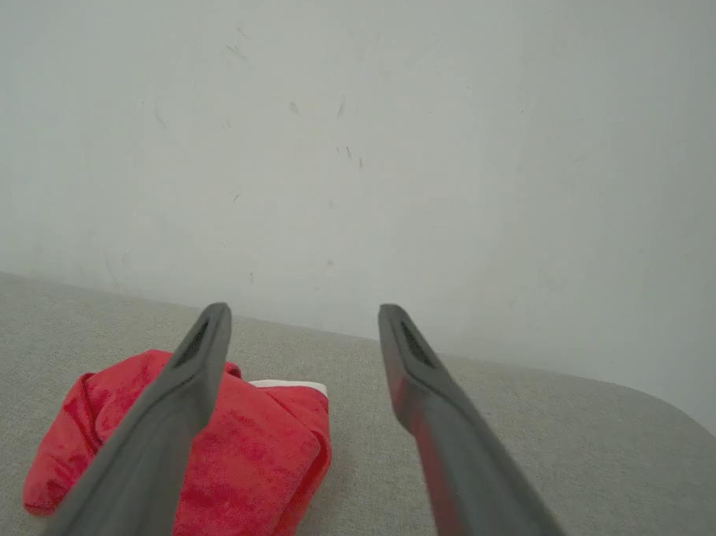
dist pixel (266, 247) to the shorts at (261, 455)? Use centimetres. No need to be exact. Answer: 43 cm
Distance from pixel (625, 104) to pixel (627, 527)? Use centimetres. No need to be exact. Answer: 44 cm
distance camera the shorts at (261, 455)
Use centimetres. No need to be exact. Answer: 20 cm
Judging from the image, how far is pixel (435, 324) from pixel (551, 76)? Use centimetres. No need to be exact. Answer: 34 cm
